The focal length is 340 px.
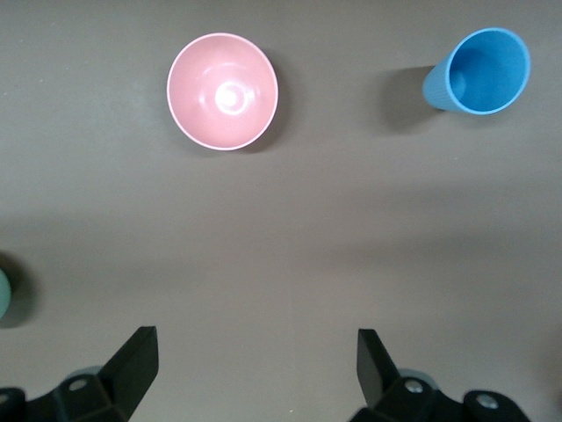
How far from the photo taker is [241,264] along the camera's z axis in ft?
1.68

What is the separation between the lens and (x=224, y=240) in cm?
50.7

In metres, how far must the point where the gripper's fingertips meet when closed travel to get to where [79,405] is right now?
0.08

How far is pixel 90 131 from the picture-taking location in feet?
1.58

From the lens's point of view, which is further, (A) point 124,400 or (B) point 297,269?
(B) point 297,269

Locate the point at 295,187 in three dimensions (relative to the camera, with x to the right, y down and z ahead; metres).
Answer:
(0.017, -0.035, 0.484)

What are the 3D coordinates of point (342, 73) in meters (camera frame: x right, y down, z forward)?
(0.079, -0.184, 0.448)

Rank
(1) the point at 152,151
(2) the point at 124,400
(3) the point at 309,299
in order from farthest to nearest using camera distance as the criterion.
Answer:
(3) the point at 309,299
(1) the point at 152,151
(2) the point at 124,400

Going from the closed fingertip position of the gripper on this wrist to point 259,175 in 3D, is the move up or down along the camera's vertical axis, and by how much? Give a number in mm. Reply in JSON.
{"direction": "up", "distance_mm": 112}

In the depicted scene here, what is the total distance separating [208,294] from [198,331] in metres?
0.07

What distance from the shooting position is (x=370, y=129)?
0.46 metres

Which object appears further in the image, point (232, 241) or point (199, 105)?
point (232, 241)

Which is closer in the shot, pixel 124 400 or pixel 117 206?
pixel 124 400

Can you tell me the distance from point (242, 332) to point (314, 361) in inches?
4.93

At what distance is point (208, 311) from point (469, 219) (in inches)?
16.27

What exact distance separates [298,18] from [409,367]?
542mm

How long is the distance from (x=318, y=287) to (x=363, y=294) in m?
0.07

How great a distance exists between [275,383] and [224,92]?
1.506 ft

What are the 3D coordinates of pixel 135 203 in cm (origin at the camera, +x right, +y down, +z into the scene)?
(-21.8, -1.3, 50.1)

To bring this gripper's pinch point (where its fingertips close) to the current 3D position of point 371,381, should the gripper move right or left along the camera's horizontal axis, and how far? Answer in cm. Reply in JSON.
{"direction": "right", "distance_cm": 4.3}

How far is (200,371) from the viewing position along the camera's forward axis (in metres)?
0.56

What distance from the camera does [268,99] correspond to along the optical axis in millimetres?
429

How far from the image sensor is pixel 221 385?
56.4 cm

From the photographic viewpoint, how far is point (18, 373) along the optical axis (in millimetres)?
578

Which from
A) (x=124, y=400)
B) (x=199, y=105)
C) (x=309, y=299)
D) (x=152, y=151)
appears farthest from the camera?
(x=309, y=299)

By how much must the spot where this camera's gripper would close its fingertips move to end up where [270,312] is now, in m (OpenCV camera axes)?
(-0.008, 0.096, 0.365)

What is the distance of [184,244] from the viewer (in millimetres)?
511
